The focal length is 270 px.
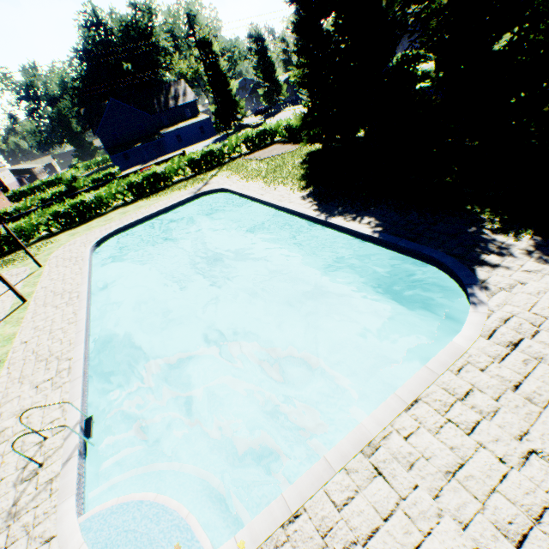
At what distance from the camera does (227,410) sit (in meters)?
7.07

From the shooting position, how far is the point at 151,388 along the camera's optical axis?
9.68 meters

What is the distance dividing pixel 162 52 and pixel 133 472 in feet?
255

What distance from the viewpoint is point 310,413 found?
6922mm

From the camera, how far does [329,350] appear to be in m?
8.68

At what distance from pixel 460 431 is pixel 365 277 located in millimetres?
7218

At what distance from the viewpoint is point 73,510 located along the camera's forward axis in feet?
15.8

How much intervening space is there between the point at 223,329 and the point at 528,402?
917 cm

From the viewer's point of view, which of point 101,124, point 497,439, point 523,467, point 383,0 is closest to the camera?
point 523,467

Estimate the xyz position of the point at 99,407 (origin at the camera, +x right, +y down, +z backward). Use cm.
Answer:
(-493, 372, -771)

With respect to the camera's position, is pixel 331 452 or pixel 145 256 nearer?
pixel 331 452

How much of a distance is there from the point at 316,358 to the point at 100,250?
16.6m

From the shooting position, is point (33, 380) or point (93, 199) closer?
point (33, 380)

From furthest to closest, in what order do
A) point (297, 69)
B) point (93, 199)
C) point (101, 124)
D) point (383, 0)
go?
point (101, 124)
point (93, 199)
point (297, 69)
point (383, 0)

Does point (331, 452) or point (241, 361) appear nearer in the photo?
point (331, 452)

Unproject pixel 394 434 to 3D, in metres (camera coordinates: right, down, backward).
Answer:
(1.95, 2.60, -4.46)

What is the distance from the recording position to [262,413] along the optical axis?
6734mm

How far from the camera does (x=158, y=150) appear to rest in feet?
186

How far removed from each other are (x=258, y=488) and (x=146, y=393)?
6.12m

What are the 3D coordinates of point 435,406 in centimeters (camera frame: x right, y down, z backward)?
(272, 222, -464)

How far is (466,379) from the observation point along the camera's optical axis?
484cm

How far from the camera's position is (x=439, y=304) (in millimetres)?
8320

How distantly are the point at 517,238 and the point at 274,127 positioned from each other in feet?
91.4
